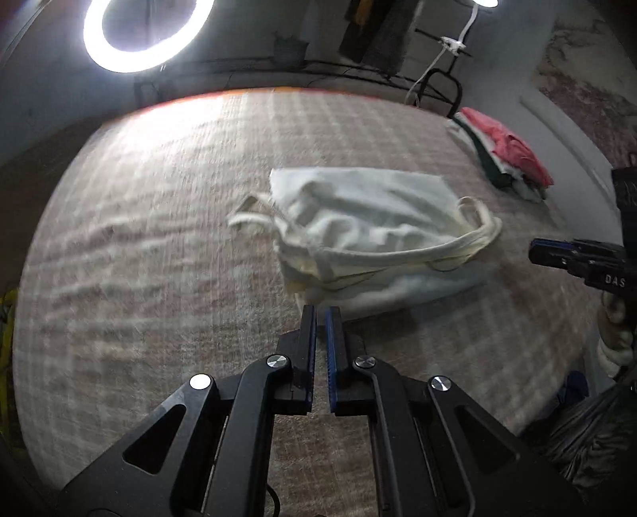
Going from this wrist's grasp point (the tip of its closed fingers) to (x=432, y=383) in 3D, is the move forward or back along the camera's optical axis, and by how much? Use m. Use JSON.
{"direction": "back", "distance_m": 0.066}

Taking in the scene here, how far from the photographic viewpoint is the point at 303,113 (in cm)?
35.3

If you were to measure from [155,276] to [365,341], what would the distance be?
18.3 cm

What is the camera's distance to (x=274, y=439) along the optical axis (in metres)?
0.128

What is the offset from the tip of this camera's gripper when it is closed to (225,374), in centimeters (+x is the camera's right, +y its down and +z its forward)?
(-6.5, 5.1, 1.8)

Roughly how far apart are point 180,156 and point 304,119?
0.193 m

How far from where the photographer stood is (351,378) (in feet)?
0.243

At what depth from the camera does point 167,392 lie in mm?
131

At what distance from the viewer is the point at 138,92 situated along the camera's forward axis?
592 mm

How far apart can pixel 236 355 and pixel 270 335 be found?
0.097 feet

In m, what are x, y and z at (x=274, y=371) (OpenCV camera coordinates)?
(-0.014, 0.038, 0.071)

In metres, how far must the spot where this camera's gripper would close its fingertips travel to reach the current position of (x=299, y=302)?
0.053

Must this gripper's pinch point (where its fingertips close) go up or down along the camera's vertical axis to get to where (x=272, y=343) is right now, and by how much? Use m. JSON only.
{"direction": "down", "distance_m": 0.031}

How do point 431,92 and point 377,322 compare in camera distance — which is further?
point 431,92

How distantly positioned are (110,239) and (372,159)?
32.8cm

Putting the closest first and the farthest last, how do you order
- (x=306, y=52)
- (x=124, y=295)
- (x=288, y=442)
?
(x=288, y=442) → (x=124, y=295) → (x=306, y=52)

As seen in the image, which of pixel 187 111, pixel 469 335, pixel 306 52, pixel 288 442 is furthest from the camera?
pixel 306 52

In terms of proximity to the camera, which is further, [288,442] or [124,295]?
[124,295]

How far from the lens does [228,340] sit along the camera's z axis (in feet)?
0.532

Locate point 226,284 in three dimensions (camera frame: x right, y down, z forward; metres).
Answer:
(-0.074, 0.026, 0.185)

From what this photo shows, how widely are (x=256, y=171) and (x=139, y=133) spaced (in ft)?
0.825

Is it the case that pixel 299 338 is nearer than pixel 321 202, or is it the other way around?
pixel 299 338

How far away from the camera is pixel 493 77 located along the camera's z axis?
2.886 feet

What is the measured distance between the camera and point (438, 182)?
0.285 meters

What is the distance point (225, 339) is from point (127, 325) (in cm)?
9.0

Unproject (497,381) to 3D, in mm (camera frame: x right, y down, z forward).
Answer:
(172, 125, 165)

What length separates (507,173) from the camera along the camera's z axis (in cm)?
34.0
